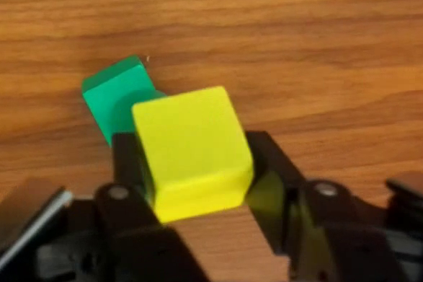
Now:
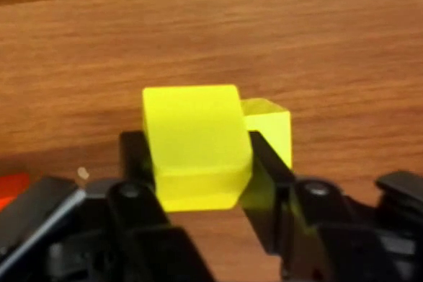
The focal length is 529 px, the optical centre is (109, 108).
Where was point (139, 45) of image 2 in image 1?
out of view
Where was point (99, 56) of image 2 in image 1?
out of view
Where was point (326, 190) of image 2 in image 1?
on the gripper
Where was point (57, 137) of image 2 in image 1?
out of view
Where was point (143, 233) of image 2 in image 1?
on the gripper
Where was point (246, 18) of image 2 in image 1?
out of view
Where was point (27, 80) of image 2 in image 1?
out of view
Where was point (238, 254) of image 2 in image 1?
out of view
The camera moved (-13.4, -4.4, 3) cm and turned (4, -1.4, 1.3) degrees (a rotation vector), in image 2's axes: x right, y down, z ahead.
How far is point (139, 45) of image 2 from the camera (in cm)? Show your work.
Same point in image 1: out of view, so can't triangulate
Estimated depth ≈ 21.5 cm
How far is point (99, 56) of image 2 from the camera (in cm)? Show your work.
Same point in image 1: out of view, so can't triangulate
Estimated depth ≈ 21.6 cm
